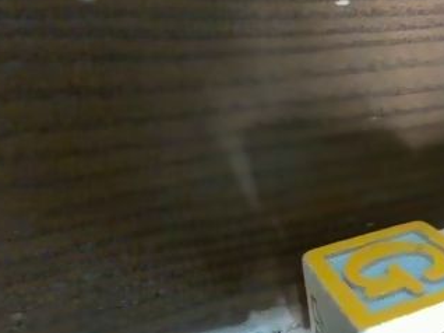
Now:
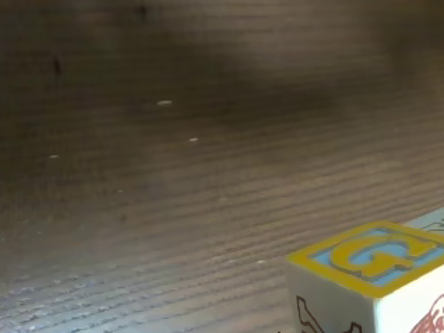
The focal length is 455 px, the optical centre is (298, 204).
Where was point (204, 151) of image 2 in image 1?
[356, 28]
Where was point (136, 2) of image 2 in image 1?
out of view
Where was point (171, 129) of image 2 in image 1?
out of view
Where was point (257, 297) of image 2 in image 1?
hidden
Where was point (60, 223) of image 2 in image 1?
[98, 136]
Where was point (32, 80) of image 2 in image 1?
out of view
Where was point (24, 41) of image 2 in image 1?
out of view
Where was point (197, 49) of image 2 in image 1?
out of view
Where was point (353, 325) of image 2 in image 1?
on the gripper
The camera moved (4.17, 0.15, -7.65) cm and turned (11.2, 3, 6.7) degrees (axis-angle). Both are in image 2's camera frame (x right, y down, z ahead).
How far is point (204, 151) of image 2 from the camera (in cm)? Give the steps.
Same point in image 1: (356, 28)
Lens distortion: small
With the camera's turn undone = (356, 28) rotated by (-11.2, -3, -6.7) degrees = (315, 121)
Disparity in x = 315 - 204 = 111 px
Pixels from centre = 315 - 298 = 17 px
Depth = (focal length * move right - pixels from centre * move ahead) / disparity = (455 * 4.17 - 17 * (-7.65)) / 111 = (1897.35 - (-130.05)) / 111 = 2027.4 / 111 = 18.3 cm
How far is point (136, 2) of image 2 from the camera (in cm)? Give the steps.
Same point in image 1: out of view, so can't triangulate
Depth by eye ~ 16.9 cm
